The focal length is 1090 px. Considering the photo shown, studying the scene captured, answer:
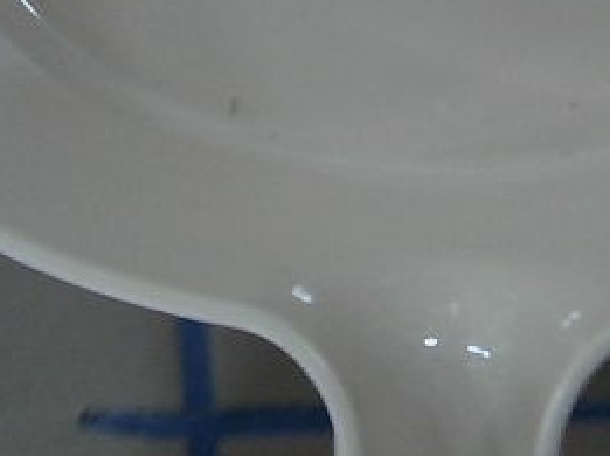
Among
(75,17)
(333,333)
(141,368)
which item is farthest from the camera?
(141,368)

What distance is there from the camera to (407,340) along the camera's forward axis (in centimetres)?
16.0

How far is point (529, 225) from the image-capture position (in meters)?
0.175

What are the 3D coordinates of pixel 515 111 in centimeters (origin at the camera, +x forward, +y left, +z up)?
(19.1, -3.7, 2.1)

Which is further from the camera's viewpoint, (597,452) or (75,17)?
(597,452)

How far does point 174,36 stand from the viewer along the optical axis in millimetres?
200

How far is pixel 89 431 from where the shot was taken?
13.90 inches

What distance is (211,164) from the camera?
0.190 meters

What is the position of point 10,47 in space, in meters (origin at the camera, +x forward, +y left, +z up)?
(0.197, 0.053, 0.033)

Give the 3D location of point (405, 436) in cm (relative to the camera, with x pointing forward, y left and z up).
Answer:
(15.4, -1.4, -2.9)

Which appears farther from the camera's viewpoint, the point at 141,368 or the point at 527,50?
the point at 141,368

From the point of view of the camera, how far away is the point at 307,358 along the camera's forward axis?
0.154 meters

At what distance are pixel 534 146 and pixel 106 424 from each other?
0.207 metres

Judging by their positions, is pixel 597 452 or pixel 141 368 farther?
pixel 141 368

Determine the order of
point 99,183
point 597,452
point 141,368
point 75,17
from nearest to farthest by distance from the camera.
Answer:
point 99,183, point 75,17, point 597,452, point 141,368

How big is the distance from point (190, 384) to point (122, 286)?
19.1 cm

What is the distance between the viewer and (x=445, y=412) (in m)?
0.156

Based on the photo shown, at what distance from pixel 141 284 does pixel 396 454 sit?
0.043 metres

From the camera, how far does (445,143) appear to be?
0.191 meters

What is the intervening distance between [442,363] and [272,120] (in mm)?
59

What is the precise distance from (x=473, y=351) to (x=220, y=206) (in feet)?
0.159

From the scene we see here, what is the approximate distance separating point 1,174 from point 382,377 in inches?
2.65

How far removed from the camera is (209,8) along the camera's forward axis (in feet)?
0.657
